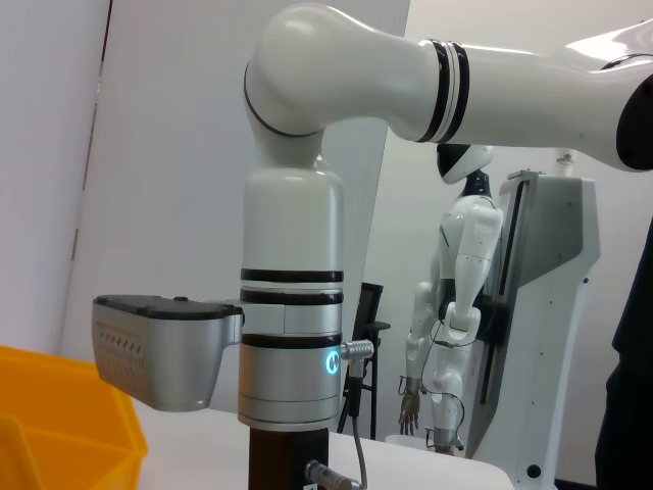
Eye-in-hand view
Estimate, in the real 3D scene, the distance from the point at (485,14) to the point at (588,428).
About 190.6 centimeters
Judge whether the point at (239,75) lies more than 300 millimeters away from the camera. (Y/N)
Y
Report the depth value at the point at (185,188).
About 84.7 centimeters
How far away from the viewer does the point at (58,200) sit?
About 79.7 centimeters
